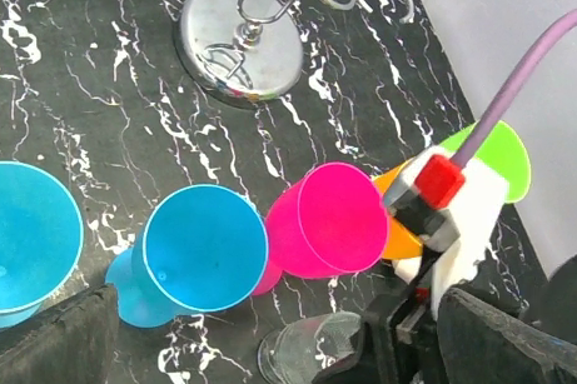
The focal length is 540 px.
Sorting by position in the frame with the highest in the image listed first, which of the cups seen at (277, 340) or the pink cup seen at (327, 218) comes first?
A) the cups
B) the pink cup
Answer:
B
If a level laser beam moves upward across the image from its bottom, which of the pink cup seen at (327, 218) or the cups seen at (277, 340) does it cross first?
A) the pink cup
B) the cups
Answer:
B
